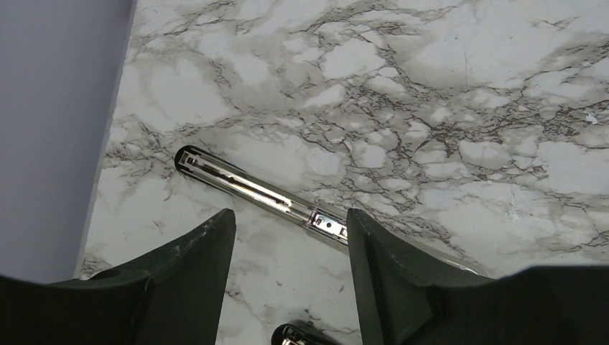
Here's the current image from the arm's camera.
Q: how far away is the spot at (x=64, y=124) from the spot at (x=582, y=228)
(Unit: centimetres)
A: 49.9 centimetres
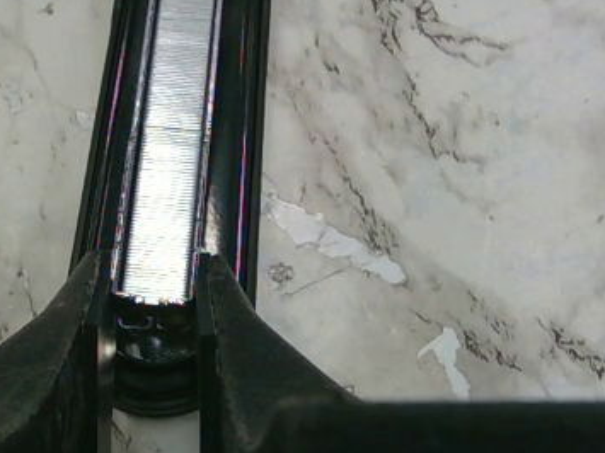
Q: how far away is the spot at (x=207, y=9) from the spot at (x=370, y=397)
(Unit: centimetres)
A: 9.0 centimetres
